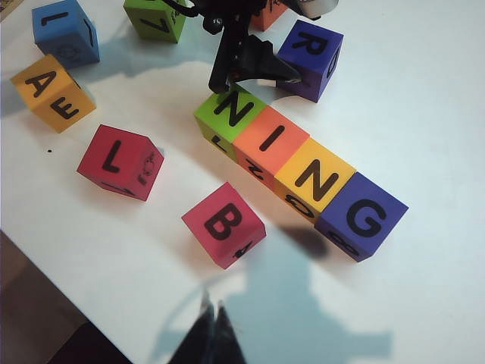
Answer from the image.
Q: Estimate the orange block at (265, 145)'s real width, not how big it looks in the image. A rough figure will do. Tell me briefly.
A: For the orange block at (265, 145), the width is 5 cm.
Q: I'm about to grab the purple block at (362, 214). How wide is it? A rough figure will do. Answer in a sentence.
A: To grasp the purple block at (362, 214), the gripper must open about 5 cm.
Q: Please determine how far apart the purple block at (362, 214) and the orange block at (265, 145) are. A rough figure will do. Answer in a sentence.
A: The segment joining the purple block at (362, 214) and the orange block at (265, 145) has a length of 10 cm.
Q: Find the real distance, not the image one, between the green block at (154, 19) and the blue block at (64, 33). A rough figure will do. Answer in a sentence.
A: Between the green block at (154, 19) and the blue block at (64, 33), the distance is 10 cm.
